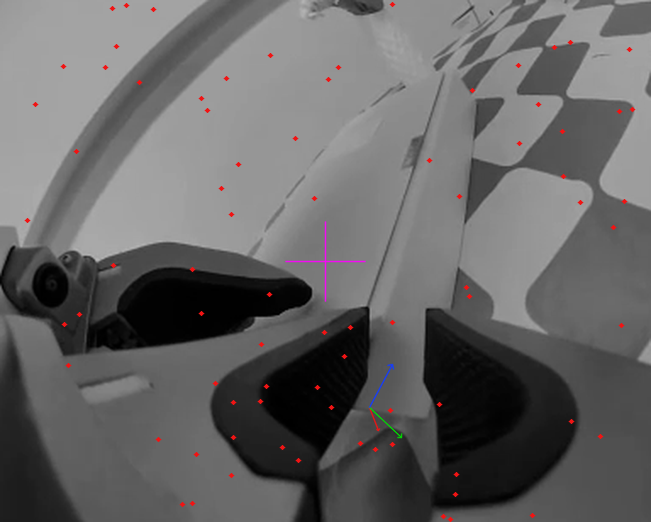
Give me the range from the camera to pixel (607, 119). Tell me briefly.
It's 3.3 inches away.
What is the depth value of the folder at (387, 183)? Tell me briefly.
6.3 inches, roughly.
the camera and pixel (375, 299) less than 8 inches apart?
Yep.
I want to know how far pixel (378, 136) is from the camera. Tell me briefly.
The depth is 8.5 inches.
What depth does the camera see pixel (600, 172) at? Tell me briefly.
Pixel (600, 172) sits about 3.4 inches away.
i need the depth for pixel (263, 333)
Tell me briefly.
Around 3.7 inches.
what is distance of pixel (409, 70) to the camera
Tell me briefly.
Somewhere near 13.4 inches.
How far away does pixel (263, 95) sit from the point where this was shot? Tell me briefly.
38.2 inches from the camera.
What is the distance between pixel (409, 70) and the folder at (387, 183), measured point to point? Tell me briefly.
Approximately 13.3 inches.
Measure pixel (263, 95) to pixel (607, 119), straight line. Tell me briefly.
Looks like 46.1 inches.
